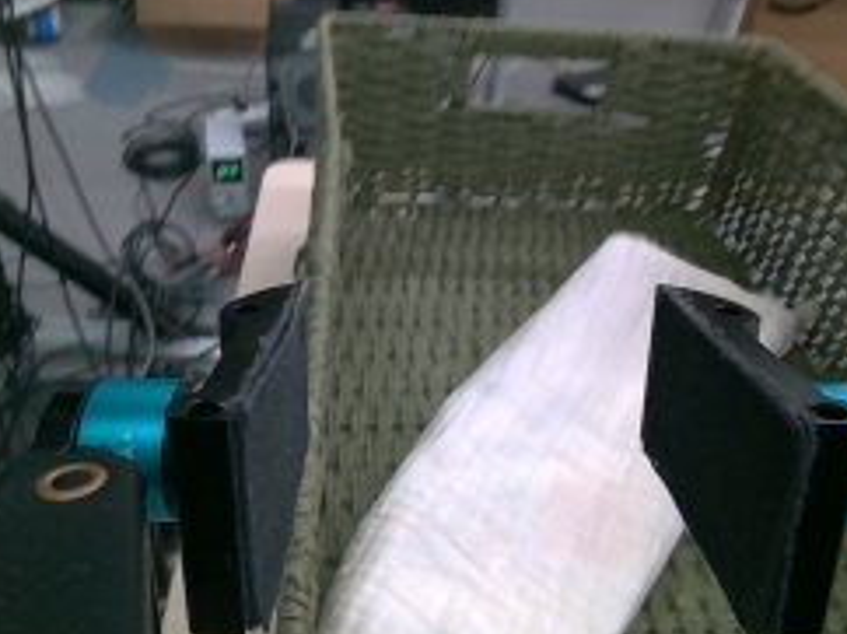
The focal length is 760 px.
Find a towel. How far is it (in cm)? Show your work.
Pixel: (505, 502)
Edges: (425, 432), (662, 560)
Span in pixels = sqrt((662 - 425)^2 + (560 - 432)^2) = 269 px
Physical span: about 9.6 cm
Distance = focal length * physical span / span in pixels = 760 * 9.6 / 269 = 27.1 cm
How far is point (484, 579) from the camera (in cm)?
24.3
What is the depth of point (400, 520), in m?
0.252
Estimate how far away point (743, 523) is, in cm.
8.0
